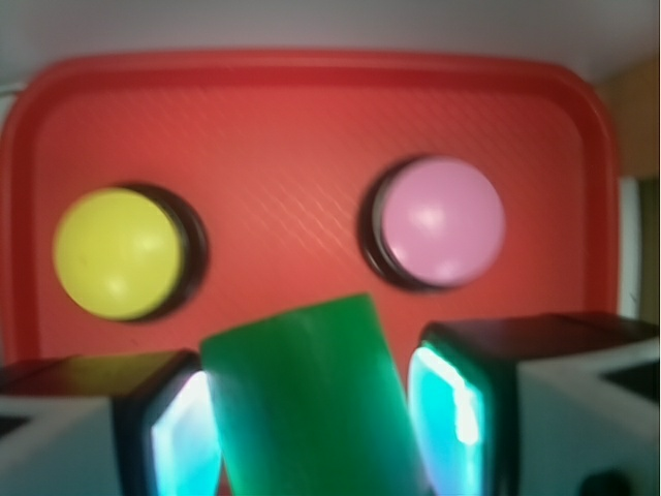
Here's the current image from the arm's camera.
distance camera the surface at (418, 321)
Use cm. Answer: Approximately 22 centimetres.
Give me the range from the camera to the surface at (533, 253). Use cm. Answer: Approximately 23 centimetres.
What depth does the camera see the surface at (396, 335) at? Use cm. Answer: Approximately 22 centimetres.
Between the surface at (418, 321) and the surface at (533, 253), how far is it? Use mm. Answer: Approximately 93 millimetres.
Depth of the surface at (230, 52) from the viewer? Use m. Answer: Approximately 0.20 metres.
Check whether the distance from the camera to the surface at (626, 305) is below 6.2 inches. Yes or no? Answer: No.
